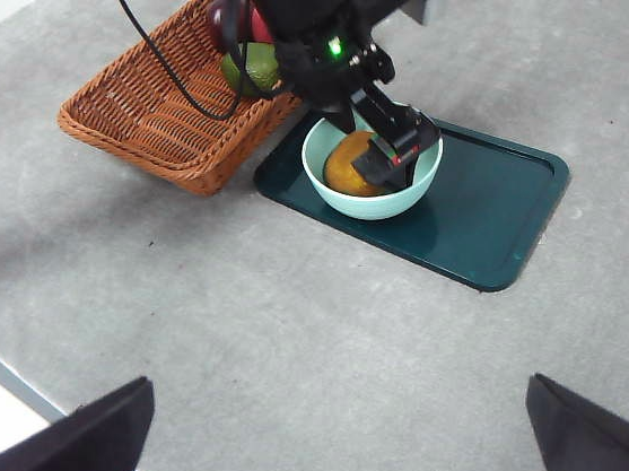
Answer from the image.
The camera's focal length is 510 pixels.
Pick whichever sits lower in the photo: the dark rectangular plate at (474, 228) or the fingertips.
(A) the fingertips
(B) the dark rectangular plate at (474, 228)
A

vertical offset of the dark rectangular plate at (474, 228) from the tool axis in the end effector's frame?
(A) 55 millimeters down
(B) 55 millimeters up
A

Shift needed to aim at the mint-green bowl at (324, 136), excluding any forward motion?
14 millimeters left, 19 millimeters up.

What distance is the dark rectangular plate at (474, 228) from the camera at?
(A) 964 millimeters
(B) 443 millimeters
B

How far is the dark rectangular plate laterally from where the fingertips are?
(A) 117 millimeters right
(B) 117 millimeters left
A

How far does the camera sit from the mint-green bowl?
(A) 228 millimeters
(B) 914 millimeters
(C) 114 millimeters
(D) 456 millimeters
D

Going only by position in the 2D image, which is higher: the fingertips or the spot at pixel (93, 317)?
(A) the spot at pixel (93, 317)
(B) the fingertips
A

